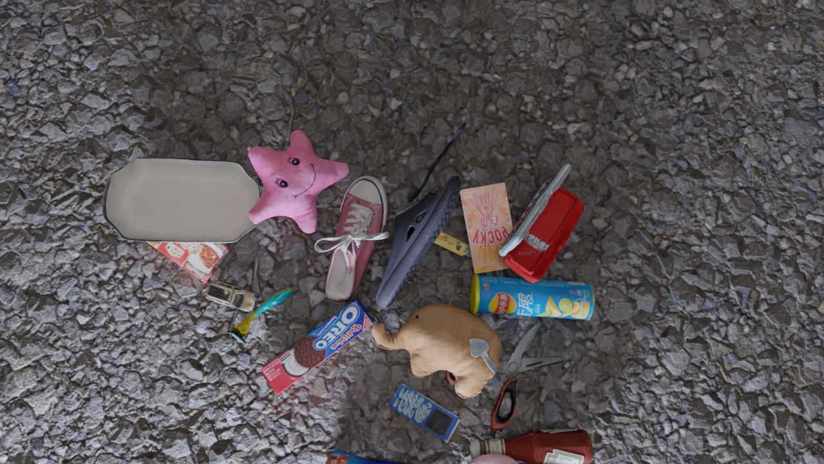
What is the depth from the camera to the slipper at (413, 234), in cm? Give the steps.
Edges: (459, 177), (375, 300)
True size across the view ≈ 26.2 cm
Size in the image = √((459 − 375)² + (300 − 177)²) = 149 px
Focal length ≈ 590 px
Depth = focal length × true size / size in the image = 590 × 26.2 / 149 = 103.7 cm
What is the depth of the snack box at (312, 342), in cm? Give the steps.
Edges: (268, 382), (366, 310)
True size across the view ≈ 21.3 cm
Size in the image = √((366 − 268)² + (382 − 310)²) = 122 px
Depth = focal length × true size / size in the image = 590 × 21.3 / 122 = 103.0 cm
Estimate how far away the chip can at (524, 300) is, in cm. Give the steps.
Edges: (469, 293), (594, 301)
True size across the view ≈ 22.4 cm
Size in the image = √((594 − 469)² + (301 − 293)²) = 125 px
Depth = focal length × true size / size in the image = 590 × 22.4 / 125 = 105.7 cm
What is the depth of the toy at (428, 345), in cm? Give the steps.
Edges: (376, 323), (490, 380)
True size across the view ≈ 22.3 cm
Size in the image = √((490 − 376)² + (380 − 323)²) = 127 px
Depth = focal length × true size / size in the image = 590 × 22.3 / 127 = 103.6 cm
